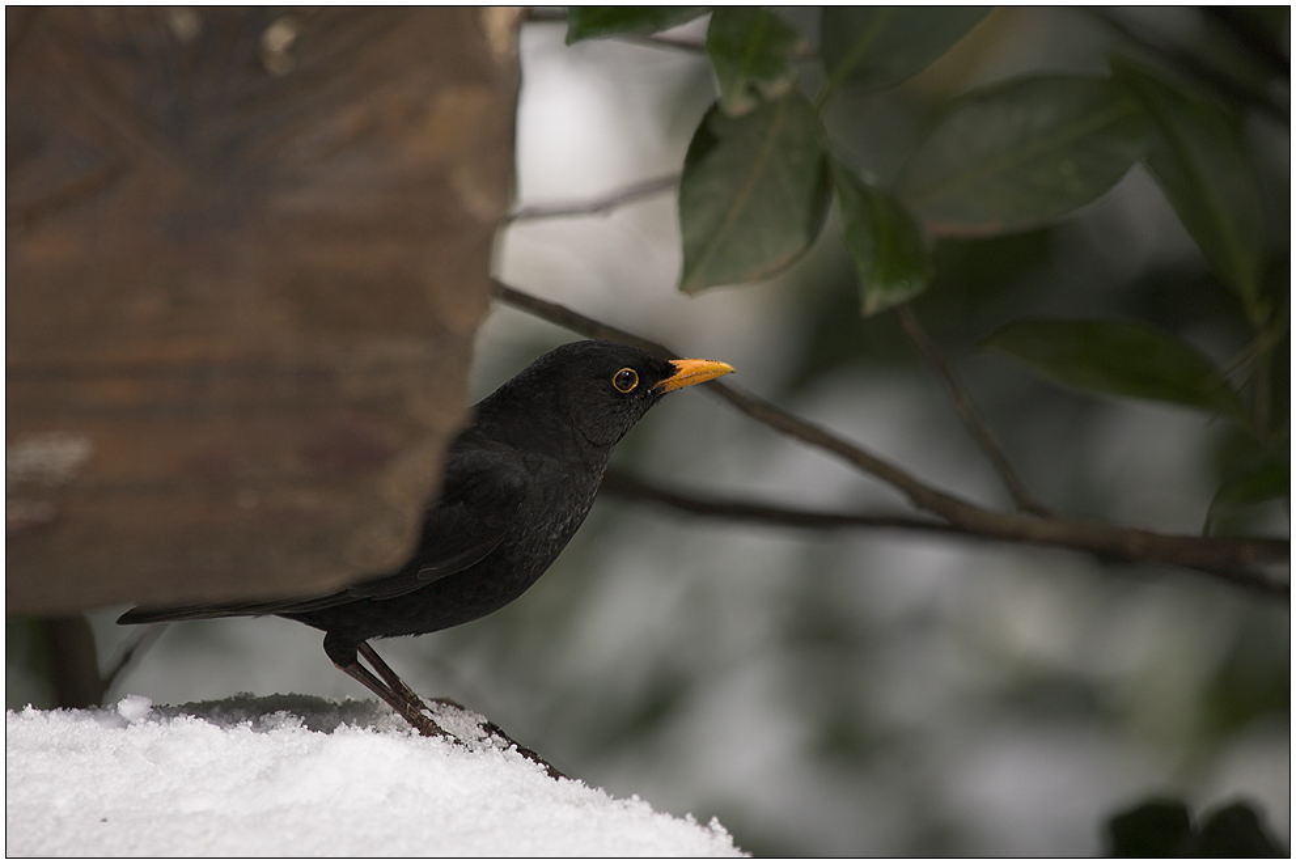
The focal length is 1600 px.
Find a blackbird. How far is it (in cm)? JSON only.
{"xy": [490, 508], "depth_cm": 56.6}
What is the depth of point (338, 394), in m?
0.419
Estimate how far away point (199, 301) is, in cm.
40.5
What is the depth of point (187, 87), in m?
0.404
